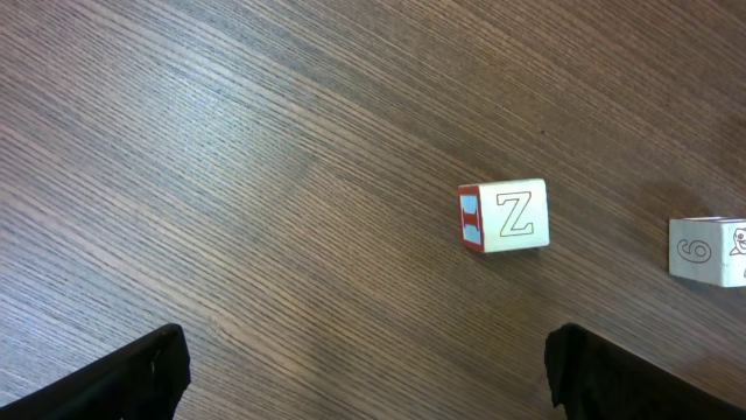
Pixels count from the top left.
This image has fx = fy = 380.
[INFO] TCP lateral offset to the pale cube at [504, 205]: 56 millimeters to the right
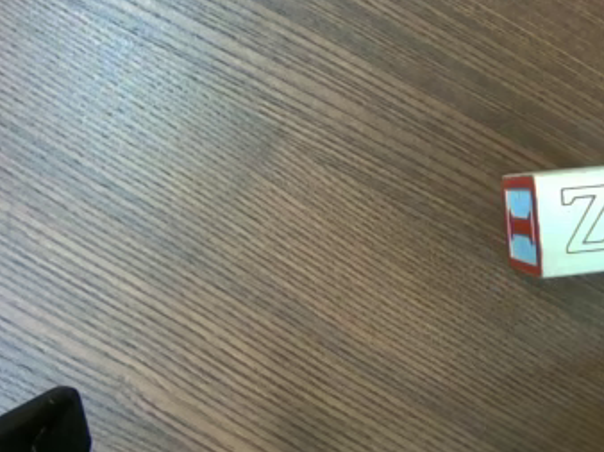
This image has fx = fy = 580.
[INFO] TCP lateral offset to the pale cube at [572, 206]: 56 millimeters to the right
